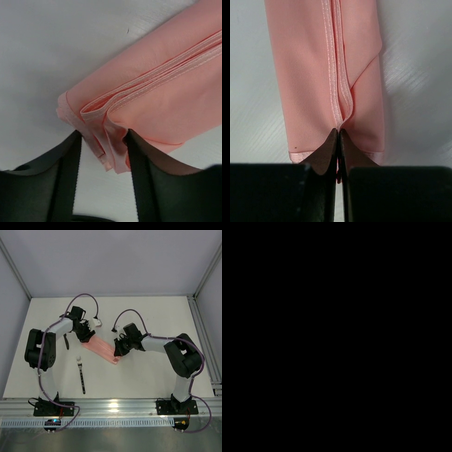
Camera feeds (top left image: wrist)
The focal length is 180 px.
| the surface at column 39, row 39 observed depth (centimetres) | 13.7 |
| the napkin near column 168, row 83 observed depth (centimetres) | 13.4 |
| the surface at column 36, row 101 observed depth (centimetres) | 15.4 |
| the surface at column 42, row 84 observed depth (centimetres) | 14.9 |
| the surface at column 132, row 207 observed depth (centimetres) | 8.3 |
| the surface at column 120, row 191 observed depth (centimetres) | 18.7 |
